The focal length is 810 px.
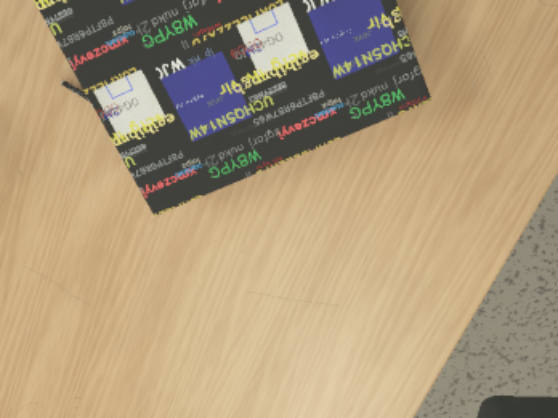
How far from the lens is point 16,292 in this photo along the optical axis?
0.399 meters

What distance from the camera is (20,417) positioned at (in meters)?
0.437

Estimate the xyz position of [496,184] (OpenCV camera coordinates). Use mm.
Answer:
(102, -12, 396)

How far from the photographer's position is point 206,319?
1.369ft

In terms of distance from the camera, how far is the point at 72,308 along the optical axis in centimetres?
40.7

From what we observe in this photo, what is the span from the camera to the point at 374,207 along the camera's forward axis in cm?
39.6

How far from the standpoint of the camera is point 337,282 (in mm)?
414

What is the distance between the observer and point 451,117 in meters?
0.377

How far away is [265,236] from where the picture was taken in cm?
39.7

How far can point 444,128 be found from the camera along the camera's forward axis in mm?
380

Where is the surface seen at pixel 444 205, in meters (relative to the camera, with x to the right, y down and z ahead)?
(0.079, -0.002, 0.399)
